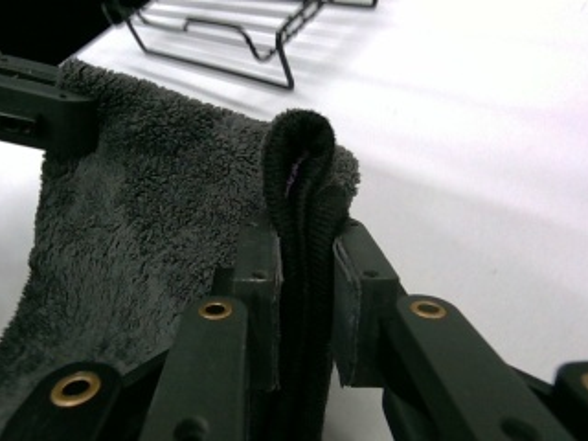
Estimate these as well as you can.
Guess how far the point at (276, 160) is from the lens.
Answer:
3.7 in
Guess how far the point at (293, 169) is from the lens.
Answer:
3.8 in
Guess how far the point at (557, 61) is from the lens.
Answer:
9.1 in
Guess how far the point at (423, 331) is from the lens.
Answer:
2.6 in
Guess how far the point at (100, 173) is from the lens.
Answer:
6.1 in
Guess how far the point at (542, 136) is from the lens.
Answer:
8.0 in
